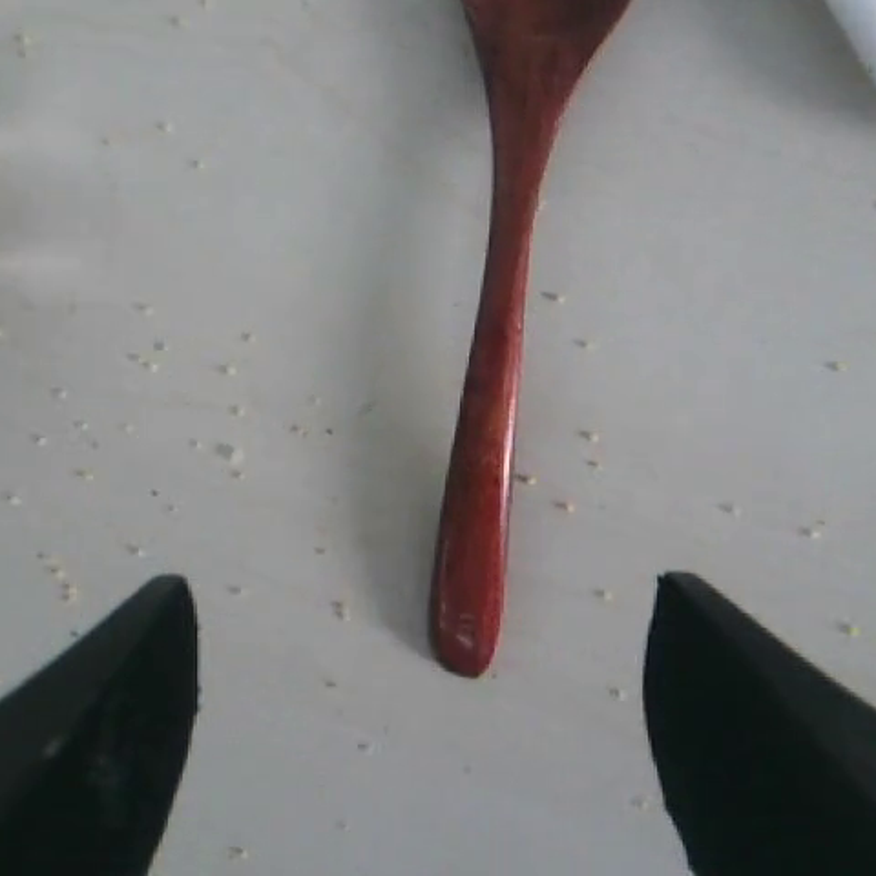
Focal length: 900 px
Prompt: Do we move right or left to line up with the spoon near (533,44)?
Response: right

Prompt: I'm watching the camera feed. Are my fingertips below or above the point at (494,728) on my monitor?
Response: above

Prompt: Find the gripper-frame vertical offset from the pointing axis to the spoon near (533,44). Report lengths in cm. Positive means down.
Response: -7.5

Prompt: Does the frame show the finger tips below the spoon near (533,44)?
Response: yes

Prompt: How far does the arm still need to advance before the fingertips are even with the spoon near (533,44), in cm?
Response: 8.6

